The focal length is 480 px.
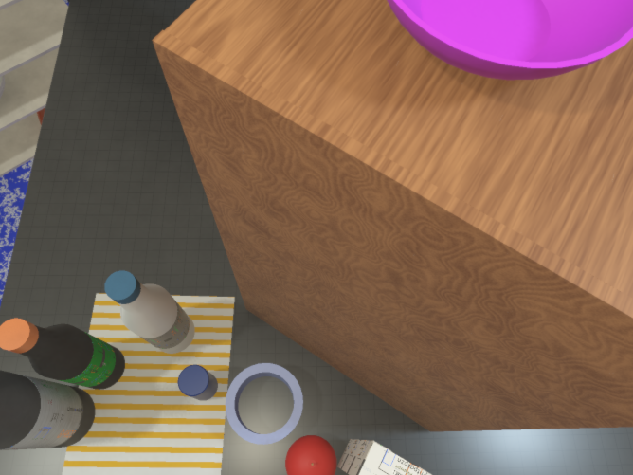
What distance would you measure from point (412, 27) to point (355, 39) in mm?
42

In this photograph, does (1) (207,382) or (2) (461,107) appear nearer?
(2) (461,107)

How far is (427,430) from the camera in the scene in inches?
25.49

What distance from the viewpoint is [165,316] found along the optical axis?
54.3 cm

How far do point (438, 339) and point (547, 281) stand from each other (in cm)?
14.5

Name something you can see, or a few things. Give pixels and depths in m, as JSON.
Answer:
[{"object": "bottle", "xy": [63, 353], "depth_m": 0.504}]

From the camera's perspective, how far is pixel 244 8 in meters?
0.237

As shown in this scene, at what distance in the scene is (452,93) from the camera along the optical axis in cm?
22.4

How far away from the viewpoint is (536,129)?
218 millimetres

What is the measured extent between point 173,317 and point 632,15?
50.7cm

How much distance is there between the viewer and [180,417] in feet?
2.092

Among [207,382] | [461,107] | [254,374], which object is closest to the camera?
[461,107]

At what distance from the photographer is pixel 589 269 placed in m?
0.193

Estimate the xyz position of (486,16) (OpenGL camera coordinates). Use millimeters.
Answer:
(84, 109, -238)

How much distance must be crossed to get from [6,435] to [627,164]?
0.542m

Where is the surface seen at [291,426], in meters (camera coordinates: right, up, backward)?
(-0.032, -0.238, -0.596)

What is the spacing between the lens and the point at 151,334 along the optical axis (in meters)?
0.547

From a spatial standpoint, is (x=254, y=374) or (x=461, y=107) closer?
(x=461, y=107)
